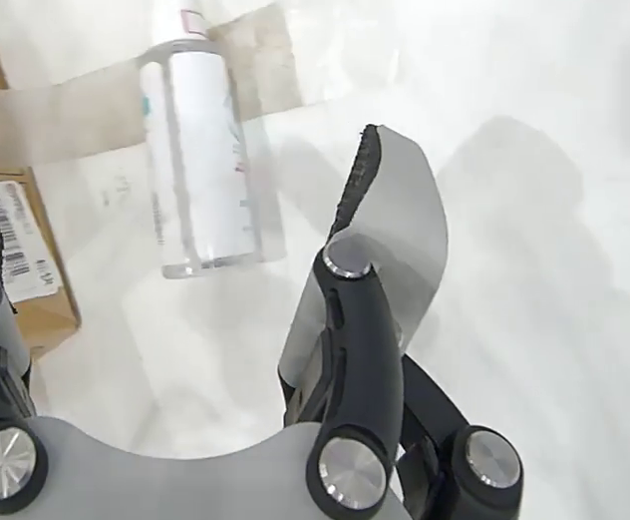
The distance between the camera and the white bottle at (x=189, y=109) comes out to 17 cm.
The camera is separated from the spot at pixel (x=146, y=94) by 19 cm.
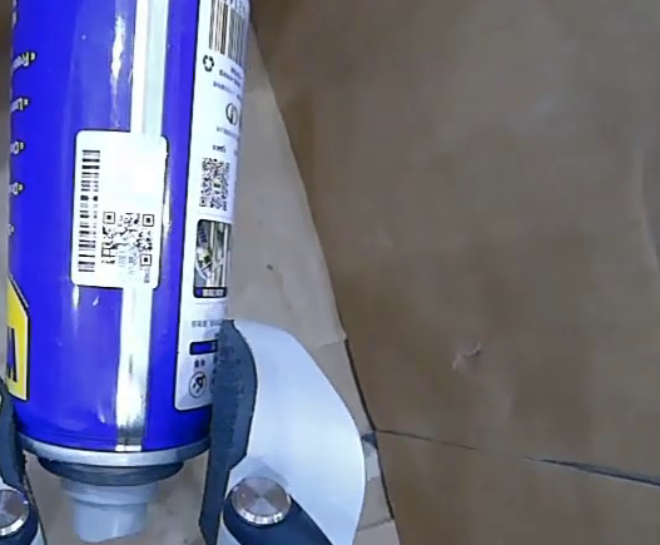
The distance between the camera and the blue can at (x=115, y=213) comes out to 10 cm.
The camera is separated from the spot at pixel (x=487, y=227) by 14 cm.
